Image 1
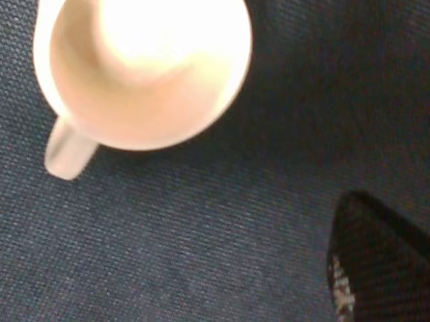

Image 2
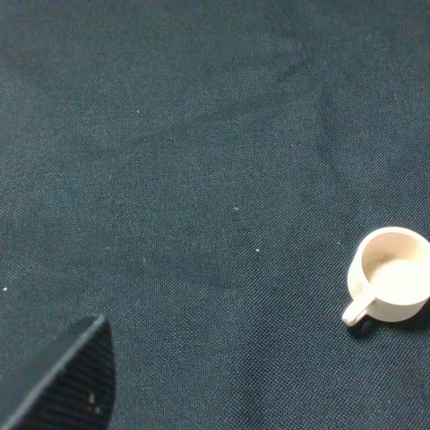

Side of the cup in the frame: right.
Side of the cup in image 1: left.
